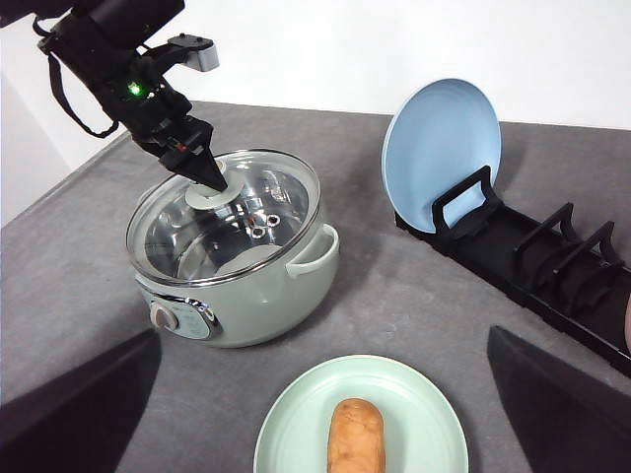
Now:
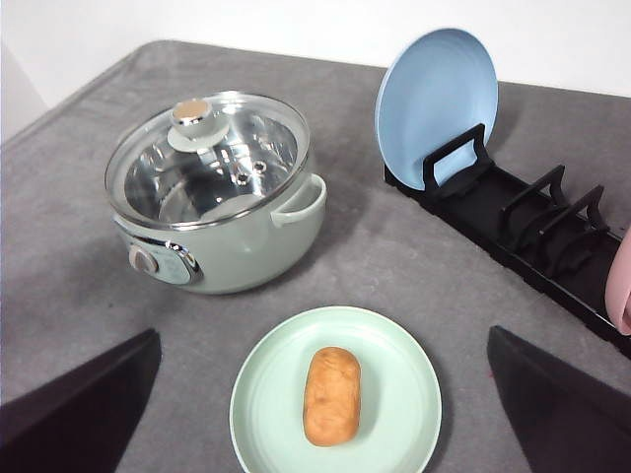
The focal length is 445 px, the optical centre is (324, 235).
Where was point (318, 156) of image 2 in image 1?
[330, 203]
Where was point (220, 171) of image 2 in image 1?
[235, 225]
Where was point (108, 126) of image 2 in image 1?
[128, 186]
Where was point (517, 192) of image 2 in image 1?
[528, 231]
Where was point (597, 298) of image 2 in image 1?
[619, 336]
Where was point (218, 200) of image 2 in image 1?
[234, 253]
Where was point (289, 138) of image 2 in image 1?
[300, 189]
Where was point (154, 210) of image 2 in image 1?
[173, 267]
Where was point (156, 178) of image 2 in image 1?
[174, 235]
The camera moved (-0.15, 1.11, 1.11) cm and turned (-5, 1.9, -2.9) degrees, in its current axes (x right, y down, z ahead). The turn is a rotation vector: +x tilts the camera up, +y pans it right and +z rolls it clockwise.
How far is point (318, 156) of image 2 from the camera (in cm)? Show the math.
In image 1: (330, 203)
Lens distortion: small
Corrected for the turn = (330, 203) rotated by (5, -1.9, 2.9) degrees = (318, 164)
Shift in y = 164 - 156 = 8 px, too small to triangulate
Depth by eye ~ 70.8 cm
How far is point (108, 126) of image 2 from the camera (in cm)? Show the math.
In image 1: (128, 186)
Lens distortion: small
Corrected for the turn = (128, 186) rotated by (5, -1.9, 2.9) degrees = (111, 135)
Shift in y = 135 - 126 = 9 px, too small to triangulate
Depth by eye ~ 84.0 cm
